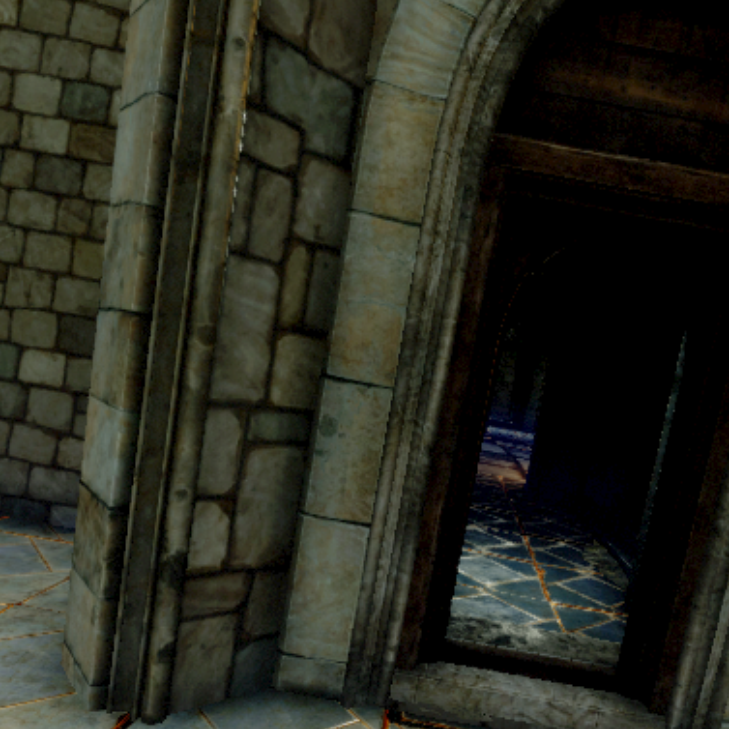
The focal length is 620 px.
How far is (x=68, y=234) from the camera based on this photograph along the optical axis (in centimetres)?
537

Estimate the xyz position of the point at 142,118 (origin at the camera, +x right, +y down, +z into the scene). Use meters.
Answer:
(-0.85, -0.94, 2.77)

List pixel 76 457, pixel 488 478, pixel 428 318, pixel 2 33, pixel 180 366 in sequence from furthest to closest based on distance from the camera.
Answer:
pixel 488 478 > pixel 2 33 > pixel 76 457 > pixel 428 318 > pixel 180 366

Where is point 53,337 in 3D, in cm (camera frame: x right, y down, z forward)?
(-240, -16, 531)

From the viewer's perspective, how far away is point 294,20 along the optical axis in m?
2.78

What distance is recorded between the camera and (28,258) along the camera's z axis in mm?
5390

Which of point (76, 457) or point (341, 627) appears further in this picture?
point (76, 457)

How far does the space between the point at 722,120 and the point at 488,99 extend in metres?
1.10

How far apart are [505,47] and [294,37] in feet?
3.02

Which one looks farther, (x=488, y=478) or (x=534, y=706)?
(x=488, y=478)

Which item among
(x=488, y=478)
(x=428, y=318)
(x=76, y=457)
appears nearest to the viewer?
(x=428, y=318)

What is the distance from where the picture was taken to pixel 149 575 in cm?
265

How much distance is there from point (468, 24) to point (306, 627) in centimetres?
288

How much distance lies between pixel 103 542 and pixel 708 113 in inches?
130

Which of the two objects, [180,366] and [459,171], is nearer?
[180,366]

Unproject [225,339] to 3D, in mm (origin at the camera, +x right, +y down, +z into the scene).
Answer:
(-562, -83, 2730)

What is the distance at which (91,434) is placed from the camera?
2.95 m

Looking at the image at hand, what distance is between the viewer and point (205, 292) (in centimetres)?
261

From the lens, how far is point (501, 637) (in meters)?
3.57

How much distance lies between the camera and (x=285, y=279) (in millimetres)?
2865

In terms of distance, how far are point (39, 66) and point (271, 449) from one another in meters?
4.23

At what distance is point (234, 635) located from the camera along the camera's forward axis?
2880 mm

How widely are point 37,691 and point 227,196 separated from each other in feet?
7.56
